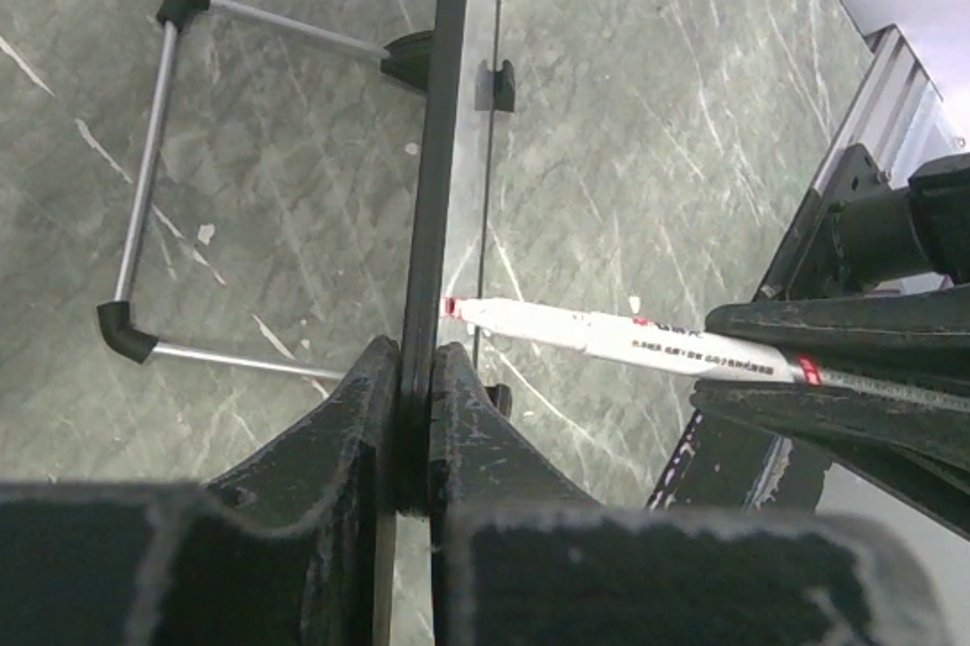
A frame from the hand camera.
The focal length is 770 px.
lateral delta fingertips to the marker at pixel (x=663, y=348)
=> About 2 in right.
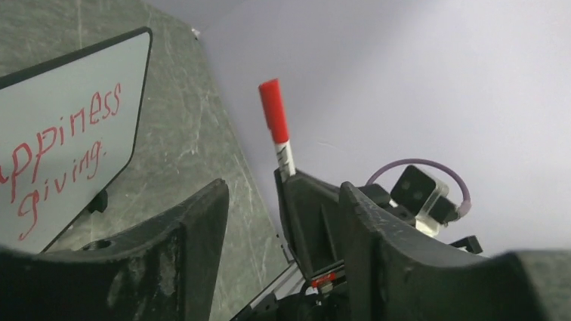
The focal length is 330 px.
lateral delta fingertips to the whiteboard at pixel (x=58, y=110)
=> About 8 in left.
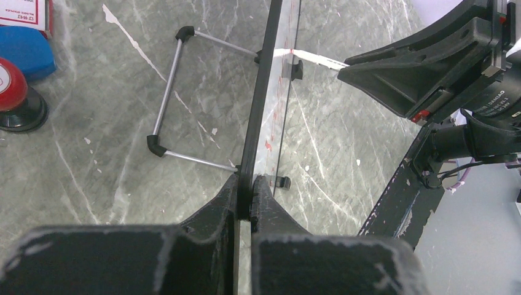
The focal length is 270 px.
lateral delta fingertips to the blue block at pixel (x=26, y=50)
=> About 8 in left.
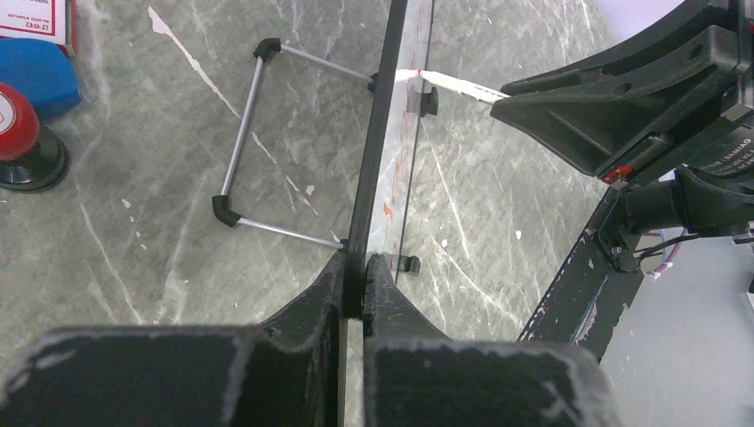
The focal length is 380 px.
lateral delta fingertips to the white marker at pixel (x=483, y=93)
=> About 3 in right.
